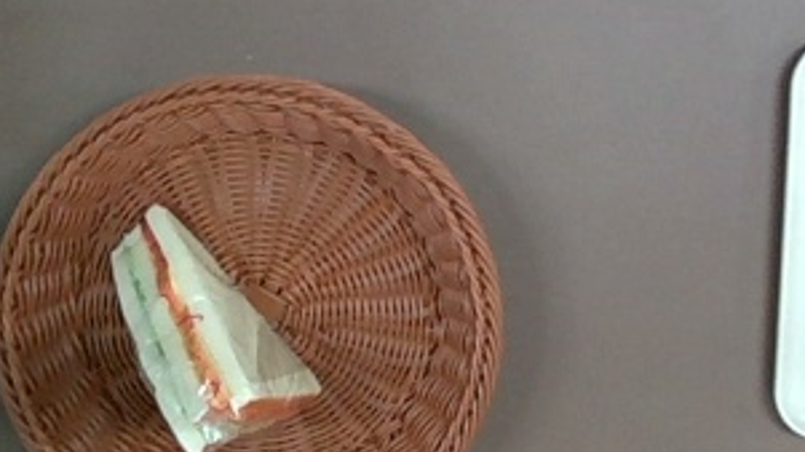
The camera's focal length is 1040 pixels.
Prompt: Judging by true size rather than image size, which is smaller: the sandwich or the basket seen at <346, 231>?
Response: The sandwich.

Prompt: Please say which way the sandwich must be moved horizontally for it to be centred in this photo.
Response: Right.

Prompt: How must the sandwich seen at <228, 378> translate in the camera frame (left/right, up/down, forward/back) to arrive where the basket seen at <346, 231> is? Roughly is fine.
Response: Right 5 centimetres, up 7 centimetres, forward 10 centimetres.

